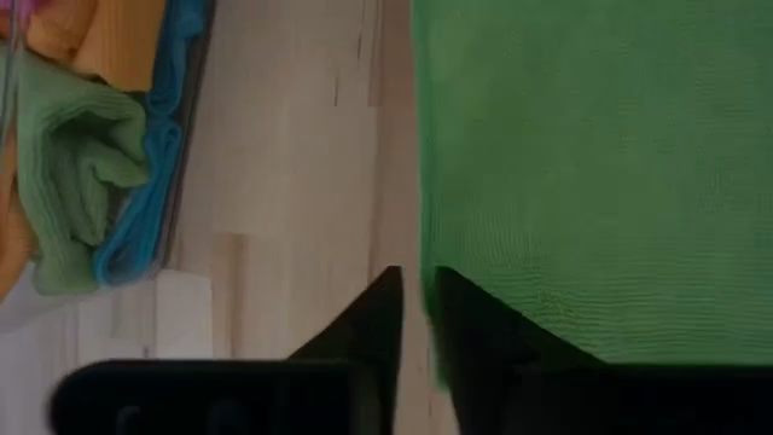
To keep the orange towel at (92,34) in the shot while discarding one half, left or right, which half goes?
A: right B: left
-> A
After a horizontal flip of this frame, like a selfie preview, where would the orange towel at (92,34) appear: right or left?
A: left B: right
-> B
The green towel at (81,121) gets reached by a sideways scan starting at the image centre if the scan goes which way, left or right?
A: right B: left
-> B
